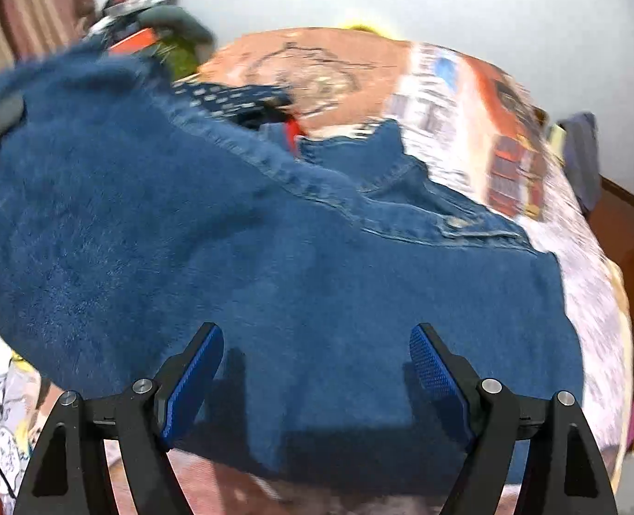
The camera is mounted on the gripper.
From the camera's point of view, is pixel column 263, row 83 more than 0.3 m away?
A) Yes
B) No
A) Yes
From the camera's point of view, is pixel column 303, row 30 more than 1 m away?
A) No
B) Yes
A) No
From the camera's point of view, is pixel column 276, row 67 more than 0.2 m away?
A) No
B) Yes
B) Yes
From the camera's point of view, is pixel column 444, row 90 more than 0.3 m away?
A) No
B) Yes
B) Yes
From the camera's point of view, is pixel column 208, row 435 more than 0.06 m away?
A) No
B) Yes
B) Yes
